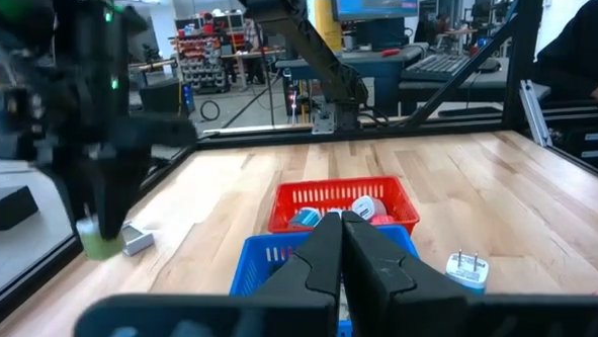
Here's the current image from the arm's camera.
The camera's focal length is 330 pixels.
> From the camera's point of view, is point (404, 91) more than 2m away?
no
